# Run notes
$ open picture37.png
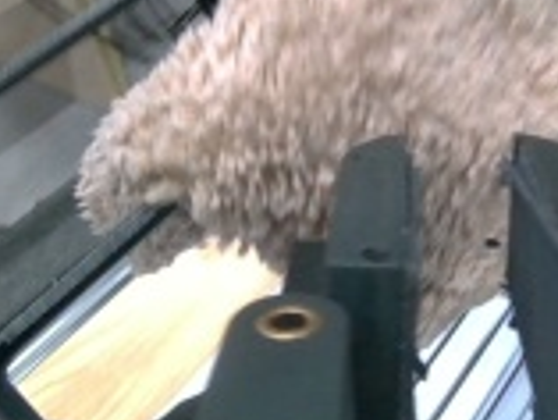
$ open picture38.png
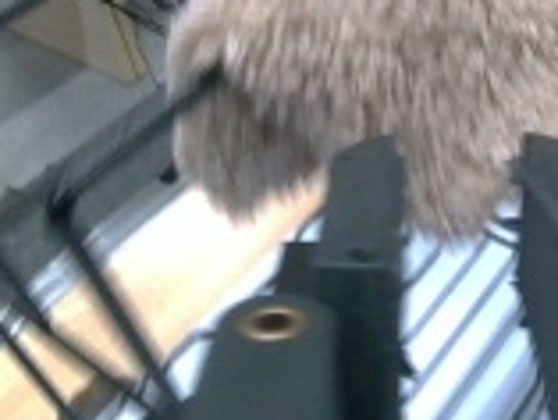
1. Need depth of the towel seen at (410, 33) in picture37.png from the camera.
12.2 centimetres.
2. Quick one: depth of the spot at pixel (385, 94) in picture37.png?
11.8 centimetres.
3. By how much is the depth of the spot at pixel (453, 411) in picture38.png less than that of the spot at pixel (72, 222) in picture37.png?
109.5 centimetres.
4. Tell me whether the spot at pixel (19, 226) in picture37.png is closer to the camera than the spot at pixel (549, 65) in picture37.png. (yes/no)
No.
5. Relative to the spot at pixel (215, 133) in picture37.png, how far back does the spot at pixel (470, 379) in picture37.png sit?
26.8 centimetres.
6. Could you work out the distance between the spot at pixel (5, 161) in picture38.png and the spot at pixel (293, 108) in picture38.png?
153.7 centimetres.
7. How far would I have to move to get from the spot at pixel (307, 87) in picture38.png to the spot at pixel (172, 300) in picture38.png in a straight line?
35.2 centimetres.
